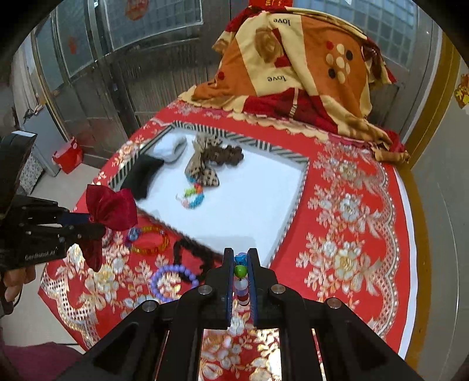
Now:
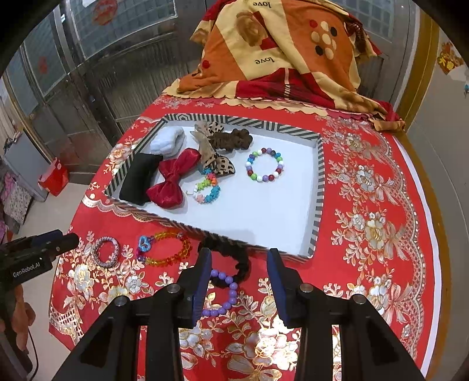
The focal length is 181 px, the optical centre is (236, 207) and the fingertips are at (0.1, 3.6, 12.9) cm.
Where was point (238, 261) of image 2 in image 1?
[203, 263]
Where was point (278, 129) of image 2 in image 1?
[270, 149]
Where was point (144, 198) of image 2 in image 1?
[140, 195]
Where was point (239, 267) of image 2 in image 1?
[203, 268]
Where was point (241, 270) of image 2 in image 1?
[204, 271]
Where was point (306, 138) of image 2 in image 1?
[295, 161]
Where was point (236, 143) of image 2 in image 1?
[226, 158]
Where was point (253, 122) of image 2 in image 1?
[248, 140]
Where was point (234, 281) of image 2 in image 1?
[197, 279]
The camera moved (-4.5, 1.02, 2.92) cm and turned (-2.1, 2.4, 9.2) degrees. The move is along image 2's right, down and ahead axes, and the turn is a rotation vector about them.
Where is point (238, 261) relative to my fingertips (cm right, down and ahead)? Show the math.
Same point in image 1: (203, 263)
Lens distortion: small
Corrected for the turn = (203, 263) rotated by (2.1, -2.4, -9.2) degrees = (204, 261)
Shift in x = 204 − 238 = -34 px
Pixels from centre = 204 − 236 = -32 px
Depth = (focal length × move right − pixels from centre × move ahead) / shift = (181 × (-4.5) − (-32) × 2.92) / (-34) = (-814.5 − (-93.44)) / (-34) = -721.06 / (-34) = 21.2 cm
Right of the camera = (x − centre x) × depth / focal length = (238 − 236) × 21.2 / 181 = 0.2 cm
Down from the camera = (y − centre y) × depth / focal length = (261 − 207) × 21.2 / 181 = 6.3 cm
Offset = (right, down, depth) − fingertips = (0.2, 6.3, 21.2) − (0.1, 3.6, 12.9) = (0.1, 2.7, 8.3) cm
Would the fingertips close on that exact spot? no
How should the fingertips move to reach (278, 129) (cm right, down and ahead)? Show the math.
Same point in image 1: (270, 149)
Lens distortion: too large to triangulate
Estimated depth ≈ 30.4 cm
Right of the camera ≈ 7.7 cm
Down from the camera ≈ -14.4 cm
Offset = (right, down, depth) − fingertips = (7.7, -14.4, 30.4) − (0.1, 3.6, 12.9) = (7.6, -18.0, 17.5) cm
Would the fingertips close on that exact spot? no
